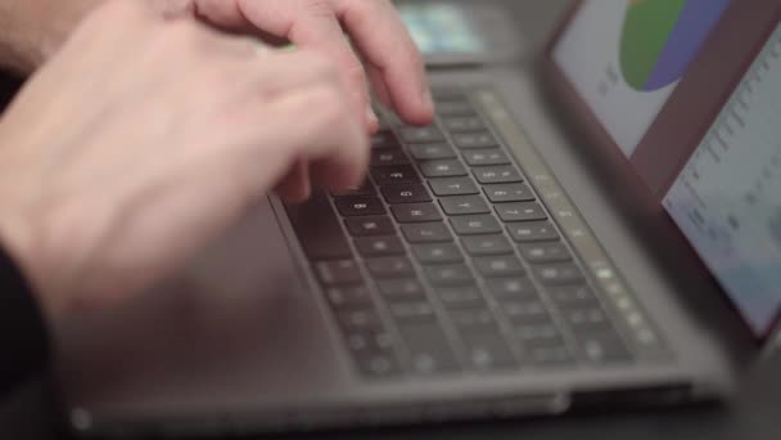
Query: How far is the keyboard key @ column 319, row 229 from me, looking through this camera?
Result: 58.0cm
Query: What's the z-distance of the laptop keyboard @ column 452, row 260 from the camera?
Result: 56.4cm
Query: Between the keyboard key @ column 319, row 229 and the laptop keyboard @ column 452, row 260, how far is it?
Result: 5.4cm
